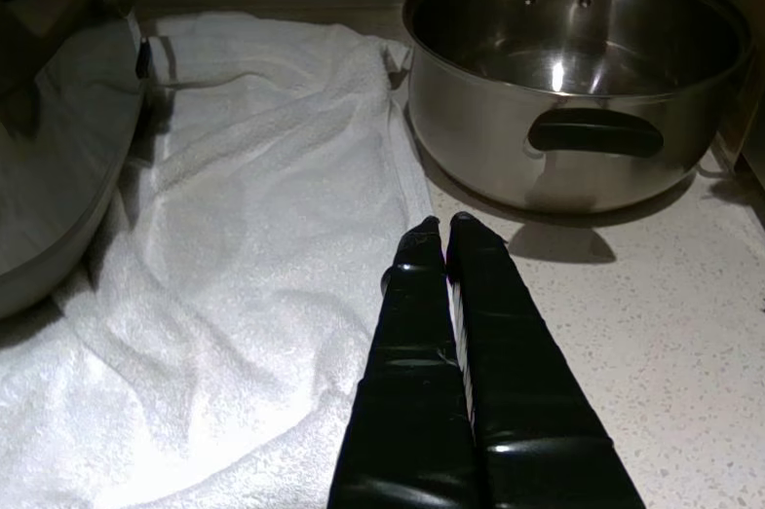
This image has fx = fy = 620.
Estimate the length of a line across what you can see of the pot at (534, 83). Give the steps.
Actual size ≈ 21.6 cm
Endpoints: (410, 83), (729, 83)
Apparent size = 729 - 410 = 319 px
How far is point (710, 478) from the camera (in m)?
0.333
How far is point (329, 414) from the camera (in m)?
0.316
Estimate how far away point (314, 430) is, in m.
0.309
